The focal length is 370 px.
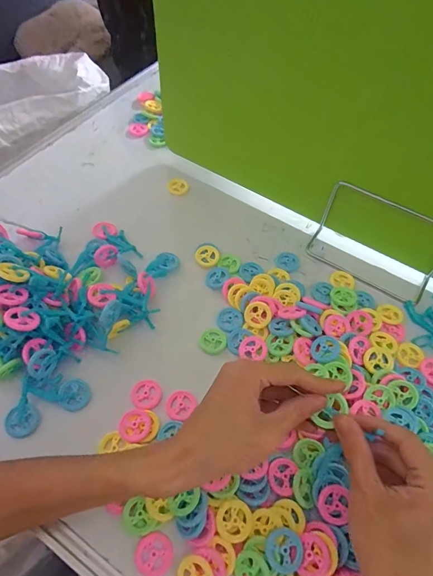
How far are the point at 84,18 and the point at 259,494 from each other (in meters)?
1.359

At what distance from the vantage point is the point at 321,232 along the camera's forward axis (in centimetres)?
49.8

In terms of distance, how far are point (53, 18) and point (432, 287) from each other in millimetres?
1258

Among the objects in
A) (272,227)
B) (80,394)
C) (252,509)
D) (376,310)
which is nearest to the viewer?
(252,509)

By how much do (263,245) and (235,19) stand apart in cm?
30.6

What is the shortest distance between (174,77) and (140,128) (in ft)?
0.455

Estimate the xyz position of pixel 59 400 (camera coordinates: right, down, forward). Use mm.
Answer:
(-152, 109, 359)

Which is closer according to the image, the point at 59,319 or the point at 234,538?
the point at 234,538

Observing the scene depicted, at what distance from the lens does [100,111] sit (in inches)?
25.10

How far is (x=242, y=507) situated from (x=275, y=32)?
0.599m

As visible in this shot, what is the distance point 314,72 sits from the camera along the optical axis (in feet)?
1.923

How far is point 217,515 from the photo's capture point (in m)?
0.304

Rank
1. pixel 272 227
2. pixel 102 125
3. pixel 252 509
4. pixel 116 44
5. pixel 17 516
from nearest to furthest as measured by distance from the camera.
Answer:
pixel 17 516, pixel 252 509, pixel 272 227, pixel 102 125, pixel 116 44

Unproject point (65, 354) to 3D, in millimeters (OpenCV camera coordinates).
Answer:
(-152, 67, 374)

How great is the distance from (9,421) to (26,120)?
1.589 feet

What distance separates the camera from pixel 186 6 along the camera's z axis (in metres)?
0.445

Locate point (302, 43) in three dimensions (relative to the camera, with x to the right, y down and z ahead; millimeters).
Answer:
(129, -370, 558)

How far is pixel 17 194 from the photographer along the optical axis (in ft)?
1.723

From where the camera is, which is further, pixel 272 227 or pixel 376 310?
pixel 272 227

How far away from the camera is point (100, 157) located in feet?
1.890

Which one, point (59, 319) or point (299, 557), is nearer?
point (299, 557)

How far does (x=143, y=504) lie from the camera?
0.312 meters

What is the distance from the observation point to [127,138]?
60.2 centimetres
